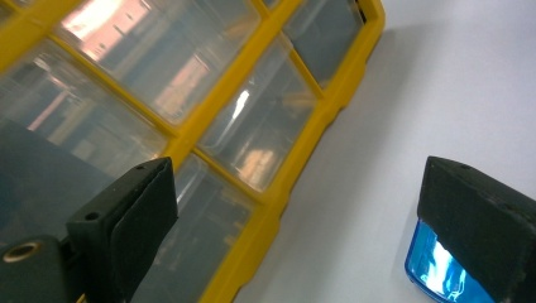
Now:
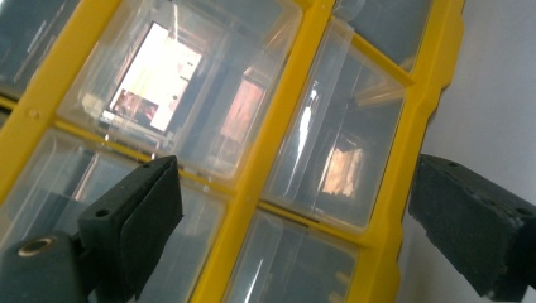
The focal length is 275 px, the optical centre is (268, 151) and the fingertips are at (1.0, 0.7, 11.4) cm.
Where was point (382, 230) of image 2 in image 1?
[275, 194]
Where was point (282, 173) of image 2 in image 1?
[216, 131]
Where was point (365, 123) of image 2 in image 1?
[285, 118]
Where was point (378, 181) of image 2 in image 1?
[281, 161]
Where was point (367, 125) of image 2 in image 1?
[285, 120]
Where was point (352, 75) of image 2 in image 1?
[284, 79]
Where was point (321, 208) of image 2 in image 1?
[239, 168]
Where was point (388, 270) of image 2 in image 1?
[271, 222]
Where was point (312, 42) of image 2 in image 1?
[262, 45]
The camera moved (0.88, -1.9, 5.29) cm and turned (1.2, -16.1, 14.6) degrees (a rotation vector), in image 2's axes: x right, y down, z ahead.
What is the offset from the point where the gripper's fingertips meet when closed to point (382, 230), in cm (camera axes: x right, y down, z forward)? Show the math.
Same point in image 1: (275, 194)
Lens distortion: small
Without the rotation = (275, 194) rotated by (-1.2, 16.1, -14.6) degrees = (367, 189)
Disparity in y = 189 - 230 = -41 px
Pixels from centre = 189 - 151 = 38 px
Depth = (focal length * move down - pixels from centre * move ahead) / disparity = (275 * (-1.9) - 38 * 5.29) / (-41) = (-522.5 - 201.02) / (-41) = -723.52 / (-41) = 17.6 cm
Right of the camera = (x - centre x) * depth / focal length = (382 - 268) * 17.6 / 275 = 7.3 cm
Down from the camera = (y - centre y) * depth / focal length = (230 - 151) * 17.6 / 275 = 5.1 cm
Offset = (right, down, depth) - fingertips = (7.3, 5.1, 17.6) - (1.0, 0.7, 11.4) = (6.3, 4.4, 6.2) cm
Between the fingers? no
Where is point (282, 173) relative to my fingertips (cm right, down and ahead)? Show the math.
Same point in image 1: (216, 131)
Lens distortion: small
Without the rotation = (216, 131) rotated by (-1.2, 16.1, -14.6) degrees = (291, 141)
Disparity in y = 141 - 173 = -32 px
Pixels from centre = 141 - 151 = -10 px
Depth = (focal length * move down - pixels from centre * move ahead) / disparity = (275 * (-1.9) - (-10) * 5.29) / (-32) = (-522.5 - (-52.9)) / (-32) = -469.6 / (-32) = 14.7 cm
Right of the camera = (x - centre x) * depth / focal length = (282 - 268) * 14.7 / 275 = 0.7 cm
Down from the camera = (y - centre y) * depth / focal length = (173 - 151) * 14.7 / 275 = 1.2 cm
Offset = (right, down, depth) - fingertips = (0.7, 1.2, 14.7) - (1.0, 0.7, 11.4) = (-0.3, 0.5, 3.3) cm
Between the fingers? no
